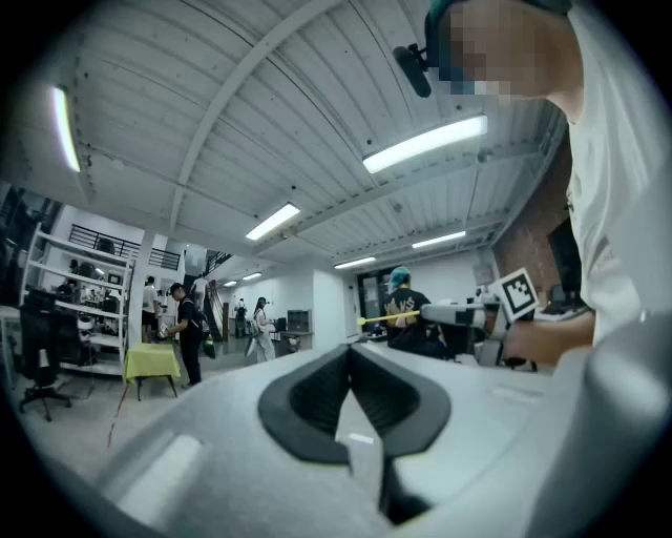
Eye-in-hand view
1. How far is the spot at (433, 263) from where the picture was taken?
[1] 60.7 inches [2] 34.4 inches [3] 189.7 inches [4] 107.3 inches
3
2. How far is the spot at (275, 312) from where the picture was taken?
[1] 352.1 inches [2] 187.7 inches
2
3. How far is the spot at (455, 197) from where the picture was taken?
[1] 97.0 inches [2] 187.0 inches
1
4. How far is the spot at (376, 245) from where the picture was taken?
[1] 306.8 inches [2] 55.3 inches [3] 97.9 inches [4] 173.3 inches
4
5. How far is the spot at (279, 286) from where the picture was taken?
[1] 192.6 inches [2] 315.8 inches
1
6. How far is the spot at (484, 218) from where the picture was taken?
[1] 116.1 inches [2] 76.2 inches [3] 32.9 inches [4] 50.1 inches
1
